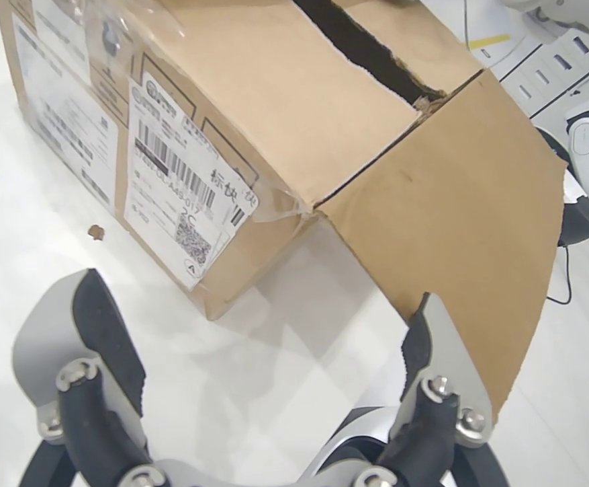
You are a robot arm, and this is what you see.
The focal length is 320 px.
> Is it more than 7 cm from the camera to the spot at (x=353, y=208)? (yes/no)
Yes
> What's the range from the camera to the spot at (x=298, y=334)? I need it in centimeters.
28.7 cm
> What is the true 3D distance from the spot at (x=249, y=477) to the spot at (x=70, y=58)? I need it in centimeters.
28.3 cm
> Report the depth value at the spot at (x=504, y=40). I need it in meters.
3.938 m
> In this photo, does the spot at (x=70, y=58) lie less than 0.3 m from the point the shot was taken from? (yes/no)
Yes
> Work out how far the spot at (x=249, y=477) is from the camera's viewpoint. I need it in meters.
0.209 m
